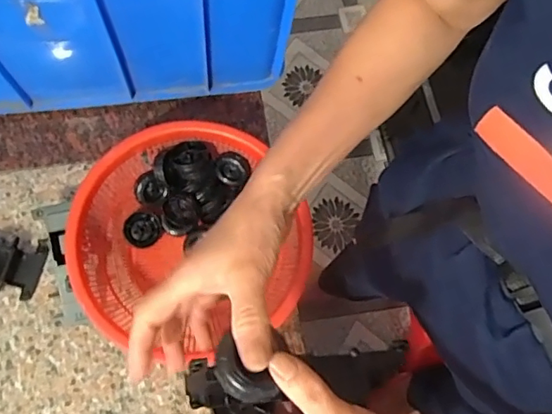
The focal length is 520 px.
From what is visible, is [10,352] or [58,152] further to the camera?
[58,152]

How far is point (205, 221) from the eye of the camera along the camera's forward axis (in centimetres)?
66.8

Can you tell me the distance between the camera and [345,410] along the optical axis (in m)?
0.325

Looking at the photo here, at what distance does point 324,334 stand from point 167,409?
26.92 inches

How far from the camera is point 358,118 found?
15.19 inches

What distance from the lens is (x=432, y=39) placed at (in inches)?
15.77

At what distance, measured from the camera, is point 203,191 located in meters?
0.646

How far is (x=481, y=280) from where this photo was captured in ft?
1.148

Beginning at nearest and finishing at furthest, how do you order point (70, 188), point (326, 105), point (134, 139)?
1. point (326, 105)
2. point (134, 139)
3. point (70, 188)

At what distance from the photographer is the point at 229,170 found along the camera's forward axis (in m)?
0.653

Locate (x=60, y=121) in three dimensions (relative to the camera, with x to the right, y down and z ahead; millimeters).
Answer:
(-302, -120, 698)

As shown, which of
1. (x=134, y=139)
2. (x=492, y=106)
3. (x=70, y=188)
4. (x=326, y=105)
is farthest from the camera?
(x=70, y=188)

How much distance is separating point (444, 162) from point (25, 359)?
0.527 metres

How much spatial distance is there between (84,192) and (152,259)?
12.8cm

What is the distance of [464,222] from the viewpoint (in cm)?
35.7

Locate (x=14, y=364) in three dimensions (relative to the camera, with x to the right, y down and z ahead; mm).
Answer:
(-316, 188, 619)

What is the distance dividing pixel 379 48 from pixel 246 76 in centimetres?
35.0

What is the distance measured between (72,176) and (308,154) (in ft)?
1.419

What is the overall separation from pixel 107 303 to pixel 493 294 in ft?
1.488

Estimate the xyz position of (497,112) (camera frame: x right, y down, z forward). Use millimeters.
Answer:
(108, -47, 263)

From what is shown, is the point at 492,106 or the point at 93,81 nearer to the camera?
the point at 492,106

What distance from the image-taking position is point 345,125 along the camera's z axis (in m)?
0.382

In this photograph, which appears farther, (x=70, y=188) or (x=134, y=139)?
(x=70, y=188)
